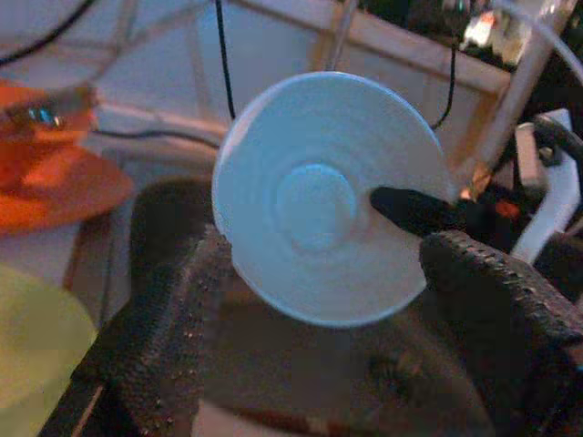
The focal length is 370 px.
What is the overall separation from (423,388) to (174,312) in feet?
1.665

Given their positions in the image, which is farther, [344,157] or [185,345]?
[344,157]

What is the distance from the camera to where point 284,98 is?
214 mm

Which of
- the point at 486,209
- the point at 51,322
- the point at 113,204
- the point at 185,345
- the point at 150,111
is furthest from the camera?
the point at 150,111

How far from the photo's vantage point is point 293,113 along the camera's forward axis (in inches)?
8.83

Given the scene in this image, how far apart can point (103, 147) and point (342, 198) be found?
1.008 feet

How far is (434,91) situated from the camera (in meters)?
0.609

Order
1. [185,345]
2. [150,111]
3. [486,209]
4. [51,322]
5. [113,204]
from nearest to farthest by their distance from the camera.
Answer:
[185,345] → [51,322] → [486,209] → [113,204] → [150,111]

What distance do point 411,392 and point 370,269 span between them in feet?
1.050

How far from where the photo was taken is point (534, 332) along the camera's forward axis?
0.062 meters

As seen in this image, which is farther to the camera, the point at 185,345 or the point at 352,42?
the point at 352,42

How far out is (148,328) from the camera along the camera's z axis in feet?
0.204

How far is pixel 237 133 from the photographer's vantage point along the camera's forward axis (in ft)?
0.673

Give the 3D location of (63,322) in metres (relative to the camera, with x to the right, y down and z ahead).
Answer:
(-0.108, 0.047, 0.173)

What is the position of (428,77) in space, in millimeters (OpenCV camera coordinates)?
(225, -238, 588)

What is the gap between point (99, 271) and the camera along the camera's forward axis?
0.231 metres

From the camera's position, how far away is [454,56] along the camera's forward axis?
56.6cm

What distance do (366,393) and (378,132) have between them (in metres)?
0.342

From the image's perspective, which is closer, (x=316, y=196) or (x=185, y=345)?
(x=185, y=345)

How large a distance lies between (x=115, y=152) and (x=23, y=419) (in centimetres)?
33.6

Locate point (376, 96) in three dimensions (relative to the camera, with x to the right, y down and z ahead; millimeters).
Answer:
(54, -80, 226)

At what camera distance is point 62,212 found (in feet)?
0.870
